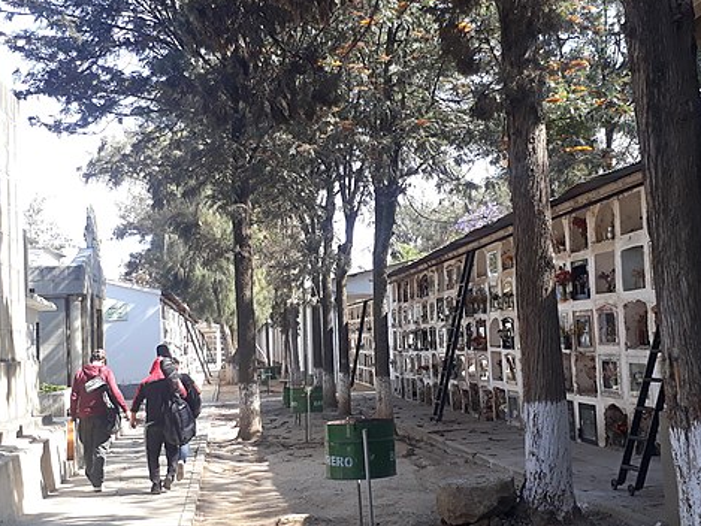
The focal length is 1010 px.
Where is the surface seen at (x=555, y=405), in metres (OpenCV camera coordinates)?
(1.53, 1.07, 7.50)

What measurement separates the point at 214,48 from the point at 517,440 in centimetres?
696

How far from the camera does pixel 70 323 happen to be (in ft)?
67.6

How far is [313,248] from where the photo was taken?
2032 centimetres

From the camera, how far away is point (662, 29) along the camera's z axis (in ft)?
16.7

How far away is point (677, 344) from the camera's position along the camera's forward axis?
491cm

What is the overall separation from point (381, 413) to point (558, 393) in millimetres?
9060

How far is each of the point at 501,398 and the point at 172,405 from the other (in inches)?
229

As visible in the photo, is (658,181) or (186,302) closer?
(658,181)

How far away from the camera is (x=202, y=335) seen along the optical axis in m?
69.6

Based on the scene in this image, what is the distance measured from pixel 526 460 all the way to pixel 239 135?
791 centimetres

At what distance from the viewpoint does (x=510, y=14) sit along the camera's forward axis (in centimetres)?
786

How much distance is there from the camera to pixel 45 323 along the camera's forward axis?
68.6ft

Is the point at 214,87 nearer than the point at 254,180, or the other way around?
the point at 214,87

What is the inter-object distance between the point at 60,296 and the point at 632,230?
12.9 metres

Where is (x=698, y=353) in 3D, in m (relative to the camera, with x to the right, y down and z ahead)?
(1.70, 0.44, 4.86)

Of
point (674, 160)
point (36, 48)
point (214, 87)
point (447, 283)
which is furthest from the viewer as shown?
point (447, 283)

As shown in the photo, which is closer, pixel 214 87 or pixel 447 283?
pixel 214 87

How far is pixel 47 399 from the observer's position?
51.0 ft

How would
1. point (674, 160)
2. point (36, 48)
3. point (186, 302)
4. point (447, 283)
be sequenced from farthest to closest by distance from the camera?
point (186, 302) → point (447, 283) → point (36, 48) → point (674, 160)

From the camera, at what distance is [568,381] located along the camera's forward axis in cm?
1188

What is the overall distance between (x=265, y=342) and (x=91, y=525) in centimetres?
5166

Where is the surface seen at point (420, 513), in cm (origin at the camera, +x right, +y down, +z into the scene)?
(62, 221, 890)
